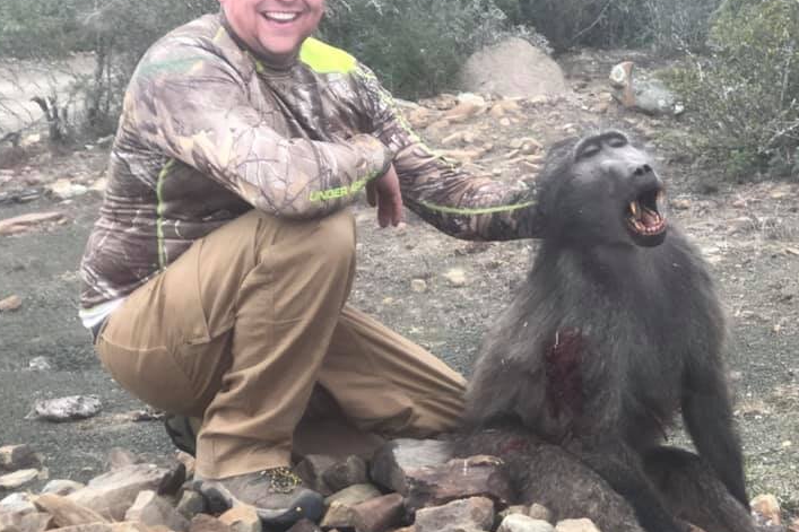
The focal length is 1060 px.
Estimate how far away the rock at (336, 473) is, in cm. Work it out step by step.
Opposite edges: (295, 470), (368, 471)
True size ≈ 19.2 cm
Size in the image = sqrt((368 - 295)^2 + (471 - 470)^2) = 73 px
Depth = focal length * true size / size in the image = 1060 * 19.2 / 73 = 278.8 cm
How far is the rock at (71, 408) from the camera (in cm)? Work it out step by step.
Opposite edges: (31, 411), (102, 406)
True size ≈ 27.0 cm
Size in the image = sqrt((102 - 31)^2 + (411 - 406)^2) = 71 px
Depth = focal length * true size / size in the image = 1060 * 27.0 / 71 = 403.1 cm
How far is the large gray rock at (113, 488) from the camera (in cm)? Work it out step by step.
Opposite edges: (68, 497), (170, 468)
True size ≈ 26.8 cm
Size in the image = sqrt((170 - 68)^2 + (497 - 468)^2) = 106 px
Depth = focal length * true size / size in the image = 1060 * 26.8 / 106 = 268.0 cm
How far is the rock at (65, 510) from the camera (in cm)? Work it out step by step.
Opposite edges: (35, 496), (104, 521)
True size ≈ 17.2 cm
Size in the image = sqrt((104 - 35)^2 + (521 - 496)^2) = 73 px
Depth = focal length * true size / size in the image = 1060 * 17.2 / 73 = 249.8 cm
